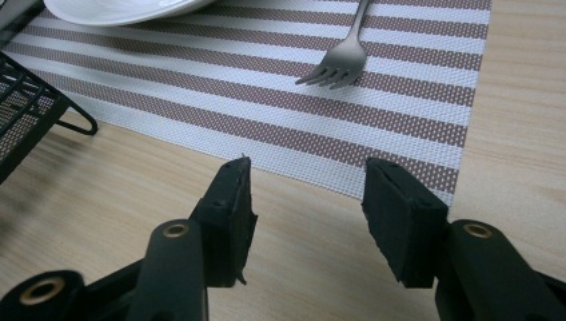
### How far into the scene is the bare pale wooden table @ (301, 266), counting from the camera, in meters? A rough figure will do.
0.12

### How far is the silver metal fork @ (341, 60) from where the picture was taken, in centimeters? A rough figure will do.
16

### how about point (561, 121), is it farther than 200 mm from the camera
nope

